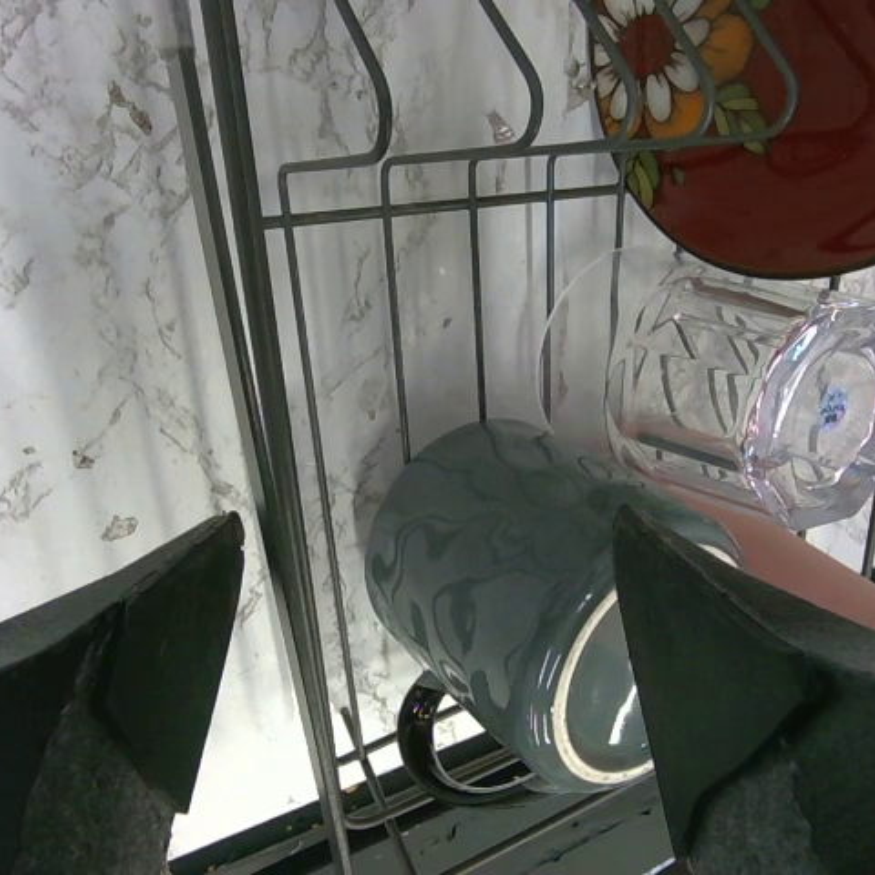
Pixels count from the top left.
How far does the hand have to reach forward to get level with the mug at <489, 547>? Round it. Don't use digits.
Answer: two centimetres
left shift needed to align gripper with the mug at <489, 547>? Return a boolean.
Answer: false
